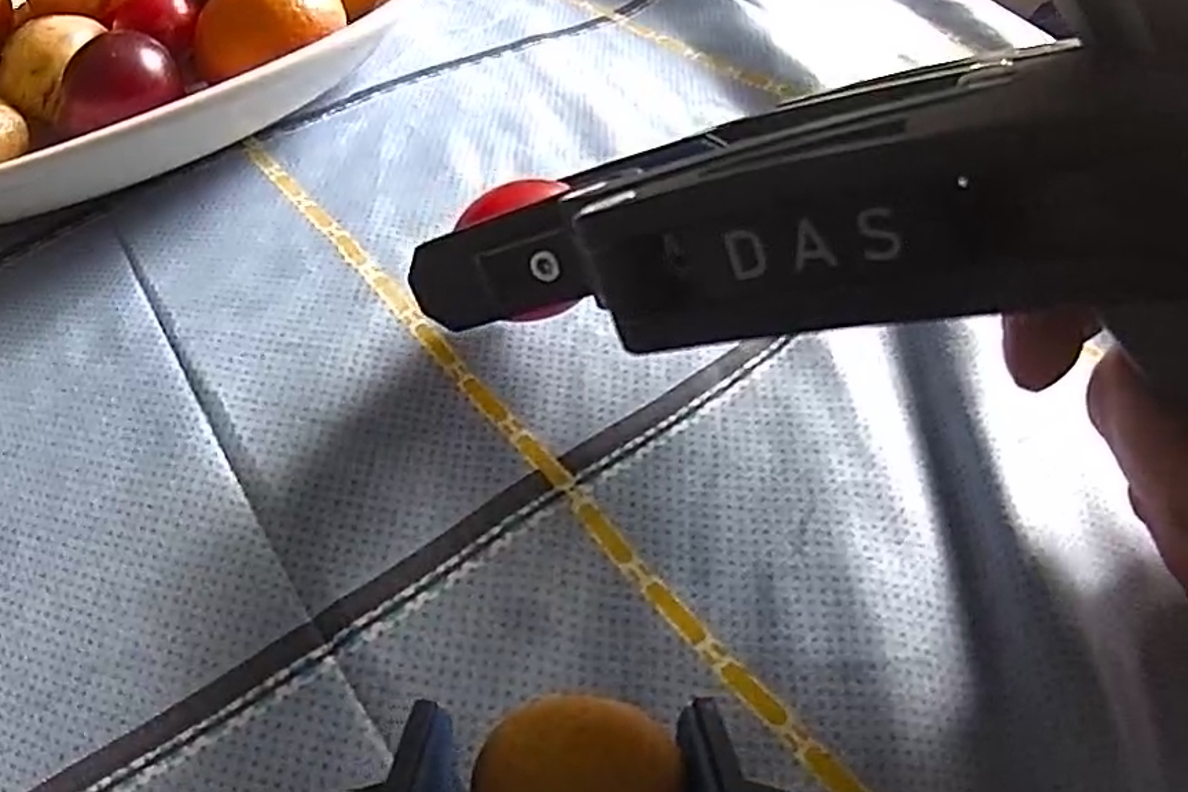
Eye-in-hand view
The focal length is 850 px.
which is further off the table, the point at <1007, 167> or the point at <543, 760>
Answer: The point at <1007, 167> is higher.
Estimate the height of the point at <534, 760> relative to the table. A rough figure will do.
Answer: Its height is 2 centimeters.
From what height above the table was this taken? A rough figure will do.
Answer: It's 13 centimeters up.
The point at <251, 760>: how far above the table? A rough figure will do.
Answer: It's 0 centimeters up.
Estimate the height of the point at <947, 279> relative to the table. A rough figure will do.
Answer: It's 9 centimeters up.
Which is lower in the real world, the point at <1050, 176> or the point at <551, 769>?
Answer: The point at <551, 769> is lower.
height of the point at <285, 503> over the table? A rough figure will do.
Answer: Its height is 0 centimeters.
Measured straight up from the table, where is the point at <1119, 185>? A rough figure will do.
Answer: It's 10 centimeters up.
